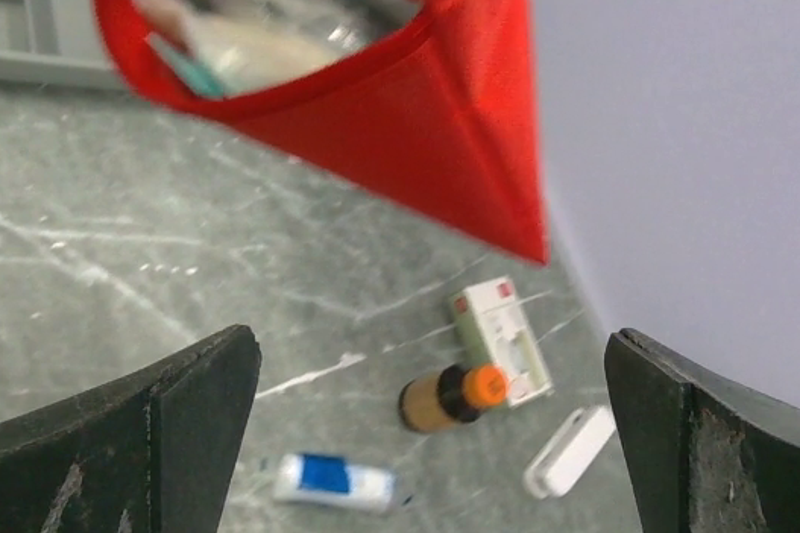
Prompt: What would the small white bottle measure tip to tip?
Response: 3.4 in

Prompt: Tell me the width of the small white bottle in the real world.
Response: 1.2 in

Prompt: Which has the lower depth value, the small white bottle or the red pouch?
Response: The red pouch

